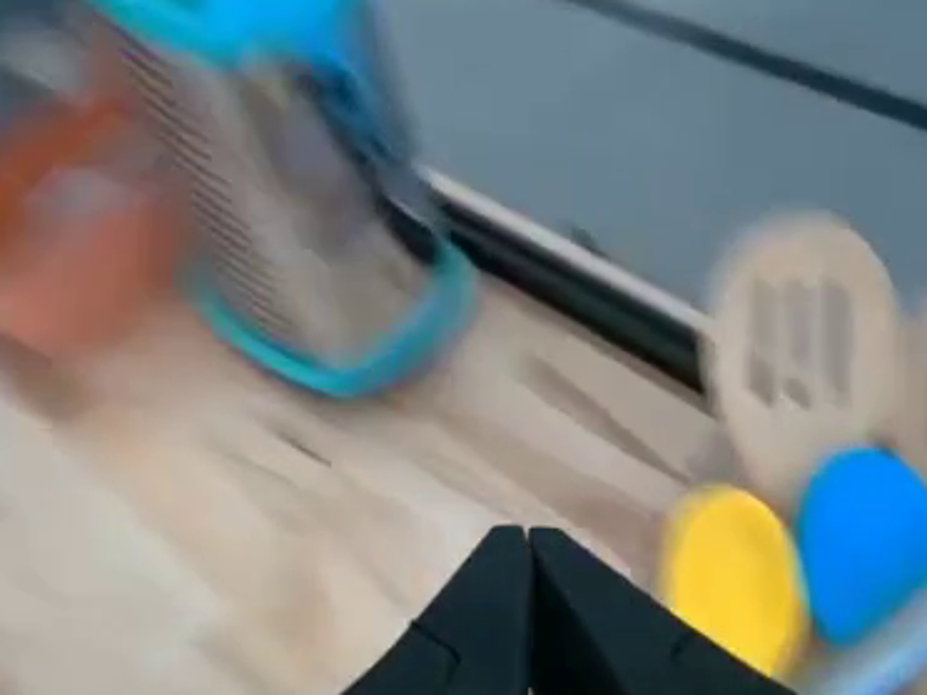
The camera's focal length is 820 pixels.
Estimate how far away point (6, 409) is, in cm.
45.8
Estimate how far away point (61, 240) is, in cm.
40.7
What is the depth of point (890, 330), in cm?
28.7
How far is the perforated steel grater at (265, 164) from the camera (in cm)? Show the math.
True span: about 10.0 cm
Edges: (190, 193), (400, 115)
Span in the image = sqrt((400 - 190)^2 + (193 - 115)^2) = 224 px
Depth = focal length * true span / span in the image = 820 * 10.0 / 224 = 36.6 cm
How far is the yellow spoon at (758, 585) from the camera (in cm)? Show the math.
True span: about 5.2 cm
Edges: (669, 526), (808, 618)
Span in the image = sqrt((808 - 669)^2 + (618 - 526)^2) = 167 px
Depth = focal length * true span / span in the image = 820 * 5.2 / 167 = 25.5 cm
